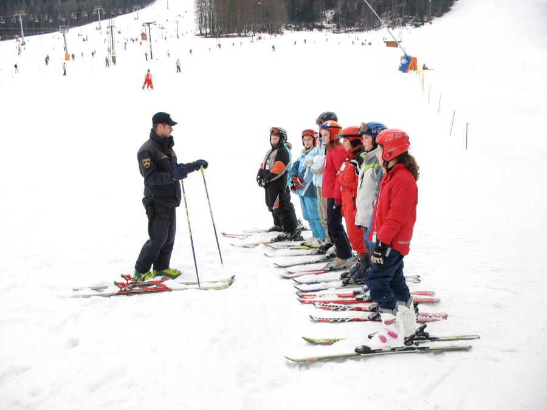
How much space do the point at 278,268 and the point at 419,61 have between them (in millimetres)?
40351

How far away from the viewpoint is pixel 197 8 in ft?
254

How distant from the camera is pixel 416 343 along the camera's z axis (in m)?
3.40

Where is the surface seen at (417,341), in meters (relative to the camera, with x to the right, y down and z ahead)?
(1.19, 1.13, 3.44)

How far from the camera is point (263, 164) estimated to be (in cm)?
630

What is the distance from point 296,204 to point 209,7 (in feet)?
244

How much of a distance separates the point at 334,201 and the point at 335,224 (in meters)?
0.28

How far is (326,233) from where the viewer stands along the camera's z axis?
598cm

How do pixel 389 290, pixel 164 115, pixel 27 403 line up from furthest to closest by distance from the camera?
pixel 164 115
pixel 389 290
pixel 27 403

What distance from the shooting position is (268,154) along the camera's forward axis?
6227mm

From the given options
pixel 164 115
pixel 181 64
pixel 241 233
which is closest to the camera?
pixel 164 115

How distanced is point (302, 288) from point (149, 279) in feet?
5.96

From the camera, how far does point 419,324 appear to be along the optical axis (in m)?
3.78

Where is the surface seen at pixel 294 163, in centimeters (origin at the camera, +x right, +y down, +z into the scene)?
(31, -63, 623)

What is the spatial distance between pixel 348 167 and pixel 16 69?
3695cm

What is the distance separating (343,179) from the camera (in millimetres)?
4465

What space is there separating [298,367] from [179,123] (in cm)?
1607

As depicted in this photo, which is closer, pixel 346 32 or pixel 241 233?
pixel 241 233

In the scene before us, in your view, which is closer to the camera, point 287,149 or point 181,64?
point 287,149

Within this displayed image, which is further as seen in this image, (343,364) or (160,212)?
(160,212)

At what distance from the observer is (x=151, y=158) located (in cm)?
455

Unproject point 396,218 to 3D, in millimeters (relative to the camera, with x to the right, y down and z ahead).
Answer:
(947, 103, 3213)

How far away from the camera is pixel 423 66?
109 feet
